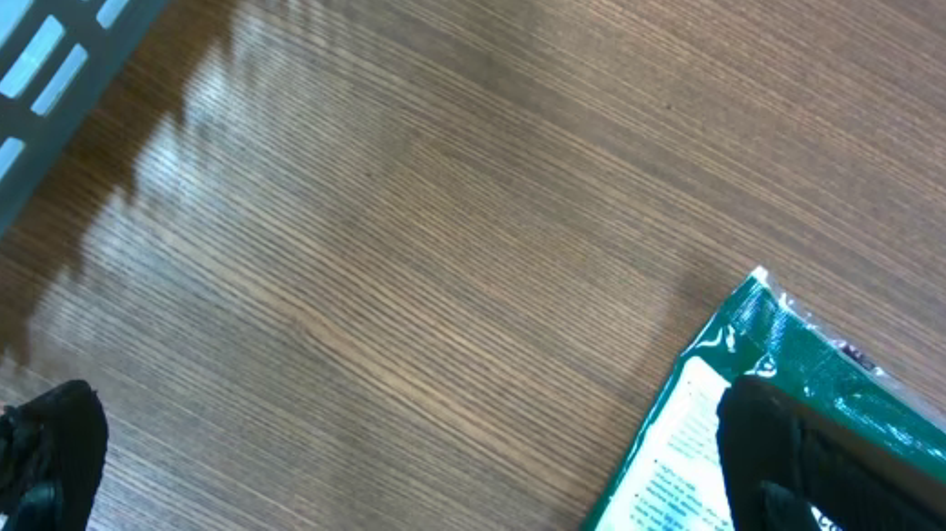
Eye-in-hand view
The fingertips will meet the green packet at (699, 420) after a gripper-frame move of 11.7 cm to the right, 11.2 cm down and 10.5 cm forward.
